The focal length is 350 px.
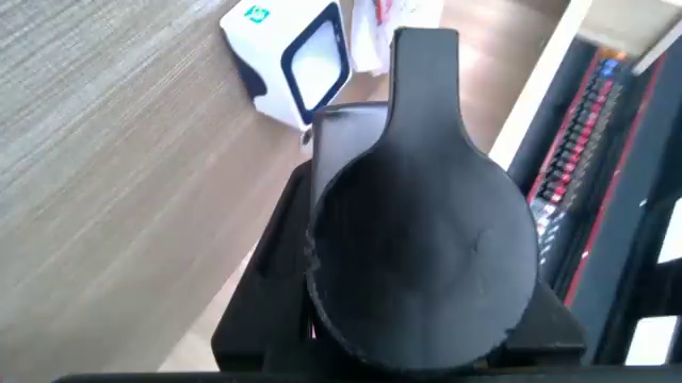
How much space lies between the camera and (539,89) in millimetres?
409

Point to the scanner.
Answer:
[293, 69]
